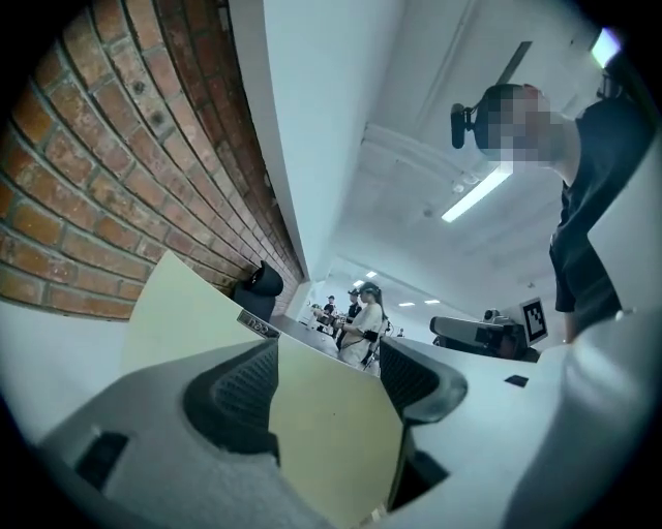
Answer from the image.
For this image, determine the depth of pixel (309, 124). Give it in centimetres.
The camera is 48.2 cm from pixel (309, 124).
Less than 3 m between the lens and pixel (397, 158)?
Yes.
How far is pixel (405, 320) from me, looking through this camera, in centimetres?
Around 441.9 cm.
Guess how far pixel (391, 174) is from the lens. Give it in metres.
It's about 1.986 m away.
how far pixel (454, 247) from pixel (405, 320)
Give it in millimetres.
roughly 2721 mm
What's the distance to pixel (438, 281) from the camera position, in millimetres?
Roughly 2631 mm.
